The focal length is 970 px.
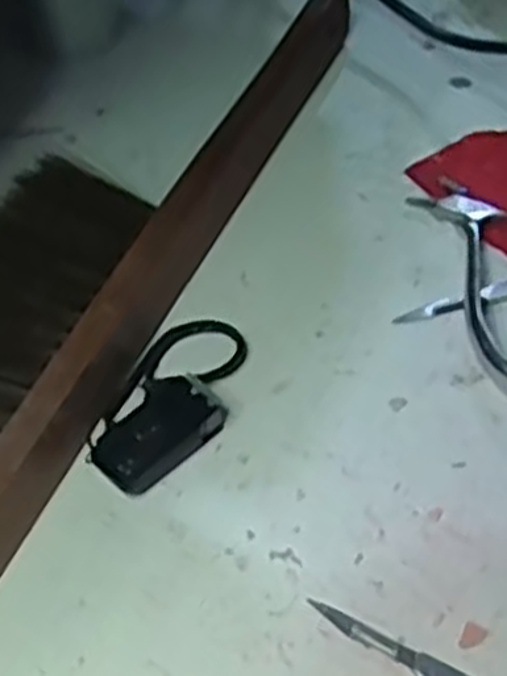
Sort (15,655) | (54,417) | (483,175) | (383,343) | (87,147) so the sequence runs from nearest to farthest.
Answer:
(15,655) < (54,417) < (383,343) < (483,175) < (87,147)

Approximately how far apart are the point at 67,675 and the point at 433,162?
0.27 m

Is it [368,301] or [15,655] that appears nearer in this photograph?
[15,655]

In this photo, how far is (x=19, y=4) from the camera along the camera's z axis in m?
0.48

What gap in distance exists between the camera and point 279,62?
0.46 m

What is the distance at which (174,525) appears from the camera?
0.33 metres

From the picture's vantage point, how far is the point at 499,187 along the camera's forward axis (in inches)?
16.25

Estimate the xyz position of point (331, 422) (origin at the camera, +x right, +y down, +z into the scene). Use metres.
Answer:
(0.028, 0.031, 0.349)

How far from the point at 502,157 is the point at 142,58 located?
19.2 centimetres

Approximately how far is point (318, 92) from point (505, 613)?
270 millimetres

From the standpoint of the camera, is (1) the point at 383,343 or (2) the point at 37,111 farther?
(2) the point at 37,111

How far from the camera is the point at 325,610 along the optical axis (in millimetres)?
300

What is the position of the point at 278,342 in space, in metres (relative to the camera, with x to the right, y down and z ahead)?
(0.010, 0.002, 0.378)

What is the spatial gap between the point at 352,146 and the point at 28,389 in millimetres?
193

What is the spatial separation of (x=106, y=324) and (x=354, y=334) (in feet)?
0.31

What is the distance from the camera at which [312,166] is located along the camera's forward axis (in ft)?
1.45

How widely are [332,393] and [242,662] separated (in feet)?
0.36

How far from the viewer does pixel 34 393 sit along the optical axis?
1.101 feet

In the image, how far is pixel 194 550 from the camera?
320 millimetres

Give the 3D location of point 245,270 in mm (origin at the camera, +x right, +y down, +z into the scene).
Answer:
(-3, -26, 398)

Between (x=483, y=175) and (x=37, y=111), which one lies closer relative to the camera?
(x=483, y=175)

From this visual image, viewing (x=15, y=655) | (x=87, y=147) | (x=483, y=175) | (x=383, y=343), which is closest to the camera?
(x=15, y=655)

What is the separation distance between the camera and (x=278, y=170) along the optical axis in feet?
1.42
